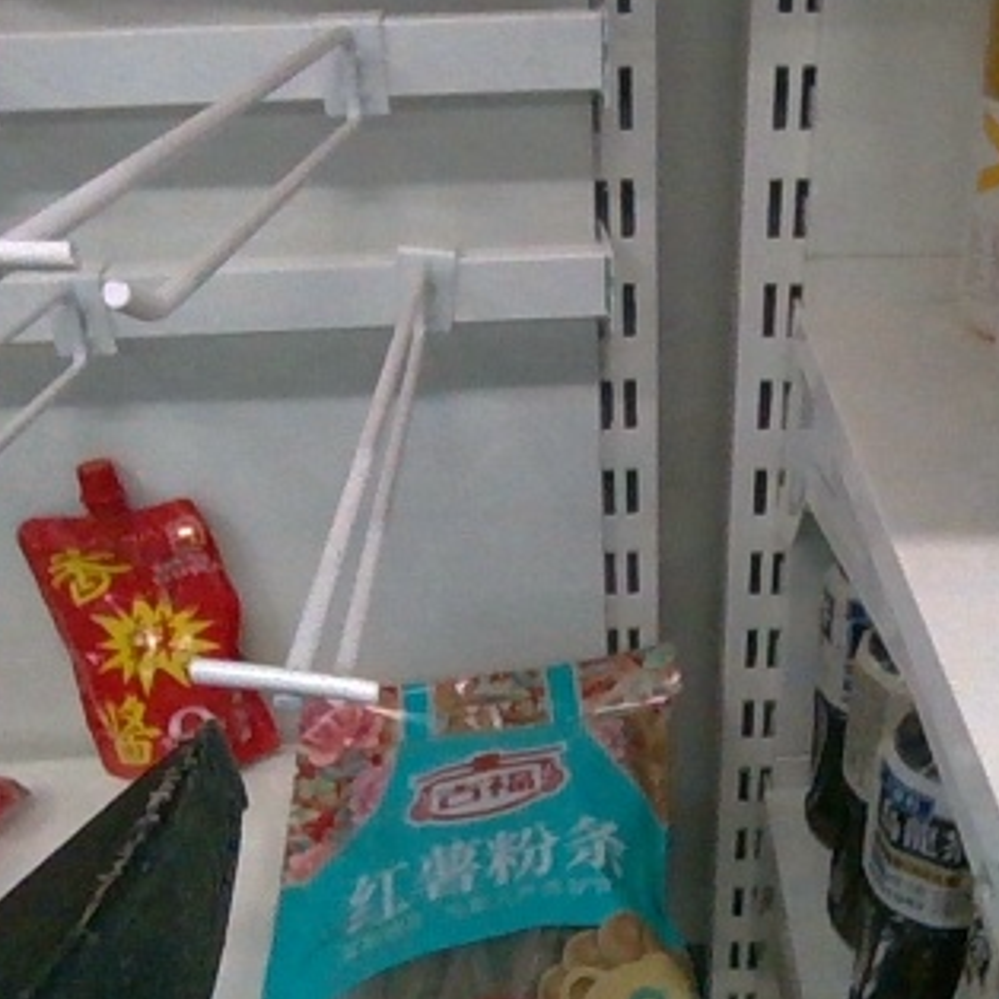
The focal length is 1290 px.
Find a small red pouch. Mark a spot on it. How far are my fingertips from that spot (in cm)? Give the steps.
Where the fingertips would meet: at (755, 792), depth ≈ 10.0 cm
Small red pouch: at (144, 599), depth ≈ 63.0 cm
Ahead = object depth - fingertip depth = 63.0 - 10.0 = 53.0 cm
Right of the fingertips ≈ -25.4 cm
Down from the fingertips ≈ 2.5 cm
Straight-line distance = sqrt(ahead^2 + right^2 + down^2) = sqrt(53.0^2 + (-25.4)^2 + 2.5^2) = 58.8 cm
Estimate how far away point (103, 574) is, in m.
0.622
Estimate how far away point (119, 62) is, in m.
0.491
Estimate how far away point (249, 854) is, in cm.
62.3
